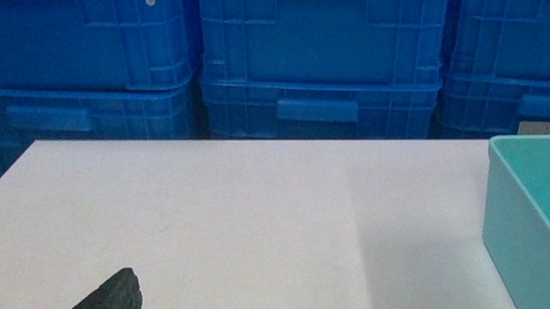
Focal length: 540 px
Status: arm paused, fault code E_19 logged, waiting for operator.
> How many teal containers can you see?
There is one teal container, partly in view.
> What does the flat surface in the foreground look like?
It is a plain, smooth, whitish tabletop.
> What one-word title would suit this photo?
Crates
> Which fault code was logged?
Fault code E_19
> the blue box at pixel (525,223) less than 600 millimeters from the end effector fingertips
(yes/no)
yes
